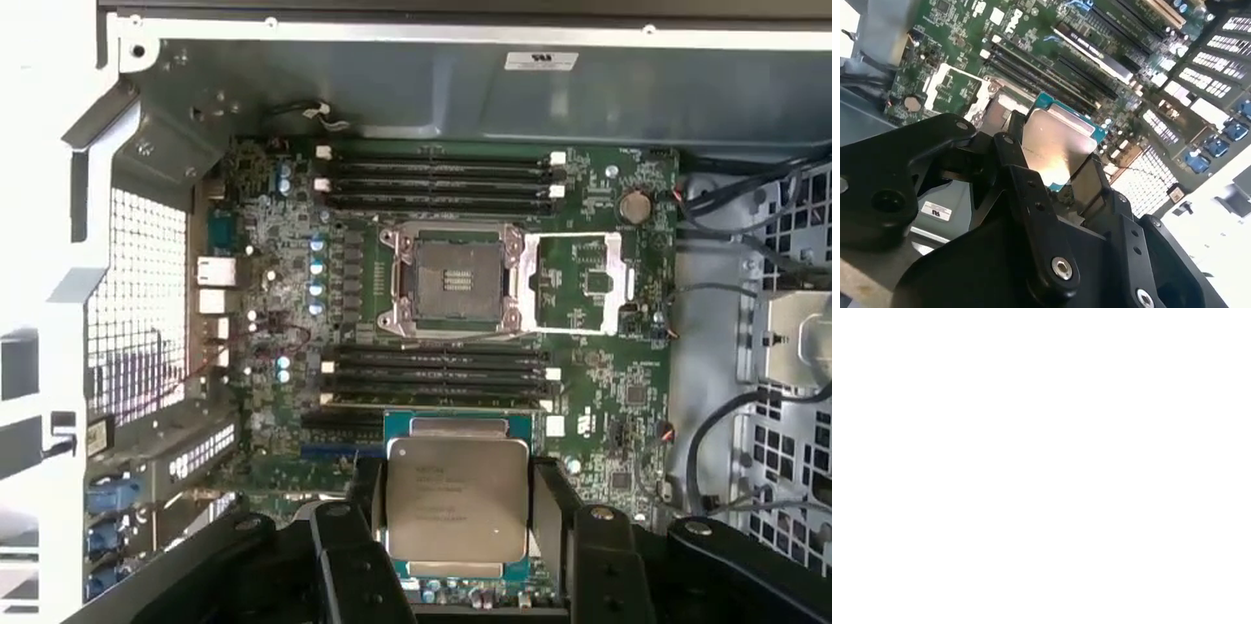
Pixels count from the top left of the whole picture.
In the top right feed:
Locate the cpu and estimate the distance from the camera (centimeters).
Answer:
[1054, 144], 14.2 centimeters

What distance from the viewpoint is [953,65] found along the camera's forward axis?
303mm

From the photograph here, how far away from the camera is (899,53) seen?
0.309 meters

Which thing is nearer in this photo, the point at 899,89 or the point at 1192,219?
the point at 899,89

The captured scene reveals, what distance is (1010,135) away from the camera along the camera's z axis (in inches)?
4.61

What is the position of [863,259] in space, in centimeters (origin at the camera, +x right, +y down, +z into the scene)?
(-3.9, 2.3, 5.4)

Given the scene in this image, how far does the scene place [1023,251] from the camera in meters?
0.067

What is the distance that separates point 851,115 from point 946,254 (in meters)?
0.337

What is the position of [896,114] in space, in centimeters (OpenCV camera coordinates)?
(-19.7, -5.2, 33.5)

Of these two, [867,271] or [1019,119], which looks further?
[1019,119]

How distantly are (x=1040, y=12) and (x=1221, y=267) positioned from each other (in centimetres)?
63.9

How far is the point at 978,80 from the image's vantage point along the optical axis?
312mm

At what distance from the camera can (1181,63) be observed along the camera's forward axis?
304 millimetres

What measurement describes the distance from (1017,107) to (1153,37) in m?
0.180

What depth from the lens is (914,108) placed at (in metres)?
0.325

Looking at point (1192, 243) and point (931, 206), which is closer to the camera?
point (931, 206)

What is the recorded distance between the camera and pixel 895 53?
1.015 ft

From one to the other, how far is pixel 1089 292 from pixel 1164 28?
0.300 meters
